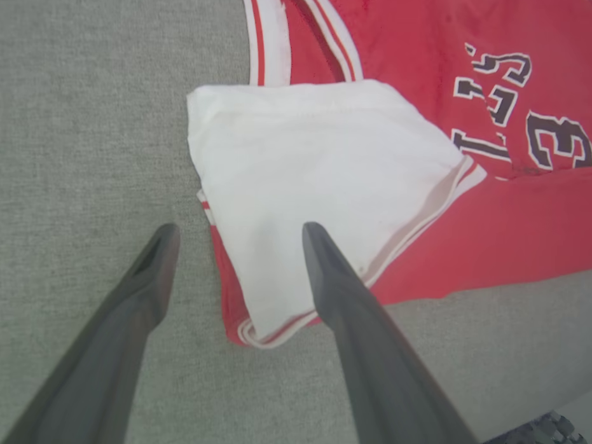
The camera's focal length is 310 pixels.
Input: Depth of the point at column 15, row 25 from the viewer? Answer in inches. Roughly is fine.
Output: Around 5 inches.
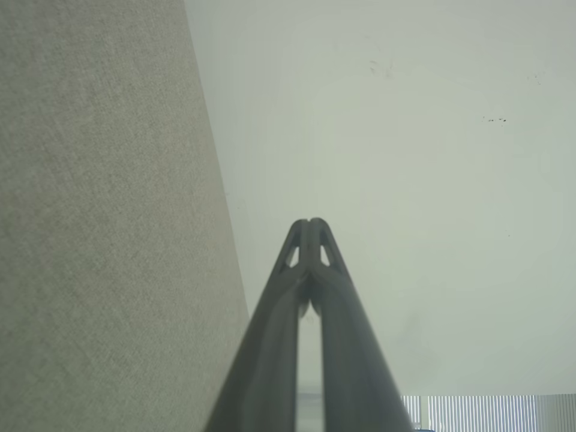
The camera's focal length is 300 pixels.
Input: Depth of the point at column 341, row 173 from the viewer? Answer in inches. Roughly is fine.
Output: Around 23 inches.
